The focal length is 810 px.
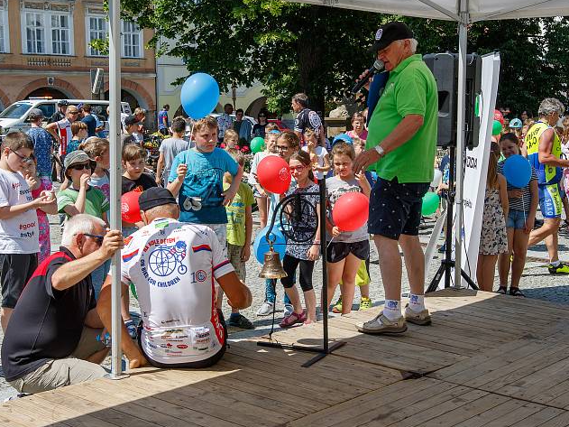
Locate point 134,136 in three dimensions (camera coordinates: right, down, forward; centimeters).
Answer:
(-268, -137, 1454)

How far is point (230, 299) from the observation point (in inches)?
187

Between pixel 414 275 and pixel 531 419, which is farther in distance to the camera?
pixel 414 275

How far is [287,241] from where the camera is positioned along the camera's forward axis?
6.57m

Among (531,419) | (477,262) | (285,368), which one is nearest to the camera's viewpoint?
(531,419)

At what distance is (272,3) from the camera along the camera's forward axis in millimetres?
20583

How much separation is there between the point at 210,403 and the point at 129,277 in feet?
3.05

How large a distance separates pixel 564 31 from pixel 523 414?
25.6 meters

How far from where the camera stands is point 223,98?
48.3 metres

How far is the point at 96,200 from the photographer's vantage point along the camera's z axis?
7018 mm

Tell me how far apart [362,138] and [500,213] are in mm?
5011

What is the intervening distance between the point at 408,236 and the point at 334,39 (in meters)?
18.8

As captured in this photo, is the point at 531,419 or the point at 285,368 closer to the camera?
the point at 531,419

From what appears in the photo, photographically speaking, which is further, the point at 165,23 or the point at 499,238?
the point at 165,23

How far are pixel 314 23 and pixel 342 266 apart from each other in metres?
16.9

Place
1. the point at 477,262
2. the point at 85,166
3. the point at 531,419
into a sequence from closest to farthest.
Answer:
the point at 531,419 → the point at 85,166 → the point at 477,262

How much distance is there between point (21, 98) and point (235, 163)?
123 ft

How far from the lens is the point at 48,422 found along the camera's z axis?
3862 millimetres

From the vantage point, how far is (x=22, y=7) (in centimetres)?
4229

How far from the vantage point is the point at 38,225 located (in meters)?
6.75

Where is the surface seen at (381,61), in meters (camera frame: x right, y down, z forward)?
(0.64, -0.99, 5.31)

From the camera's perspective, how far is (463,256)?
8.02 metres

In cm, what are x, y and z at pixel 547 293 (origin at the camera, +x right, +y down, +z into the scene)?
(298, 91, 920)
